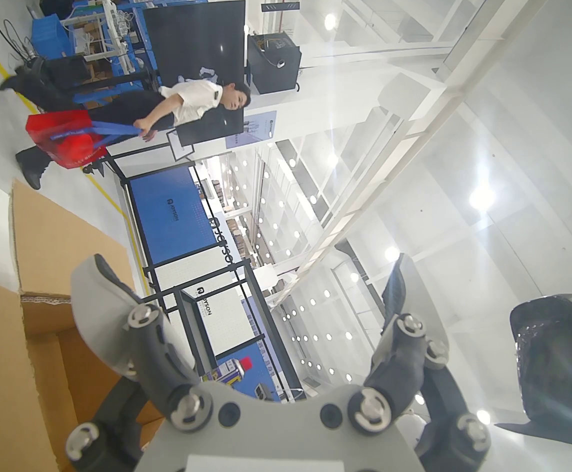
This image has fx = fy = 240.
Point column 266, row 120 and point column 375, row 166: which one is nearer to the camera? -> point column 266, row 120
Point column 442, row 24 and point column 224, row 320: which one is nearer to the camera? -> point column 224, row 320
camera to point column 246, row 300 distance pls
A rough figure will do. -> 325 cm
Let me know the depth of point column 194, row 265. A rough figure will do. -> 327 cm
What's the spatial distance between point column 246, row 300 and point column 194, row 265? A rough figure will do. -> 87 cm
